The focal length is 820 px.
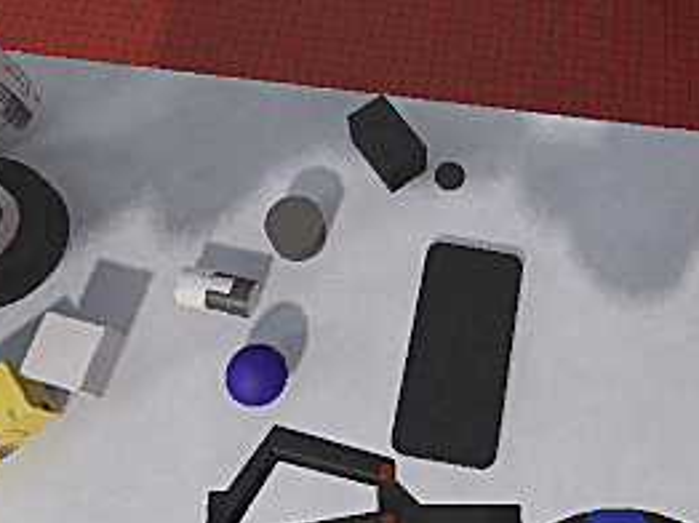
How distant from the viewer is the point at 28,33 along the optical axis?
1508mm

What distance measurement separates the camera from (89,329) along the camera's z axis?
0.564 m

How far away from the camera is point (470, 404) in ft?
1.842

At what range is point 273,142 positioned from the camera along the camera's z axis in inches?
24.96

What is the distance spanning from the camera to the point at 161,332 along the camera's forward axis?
0.602 m

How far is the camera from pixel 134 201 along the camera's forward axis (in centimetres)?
63.0
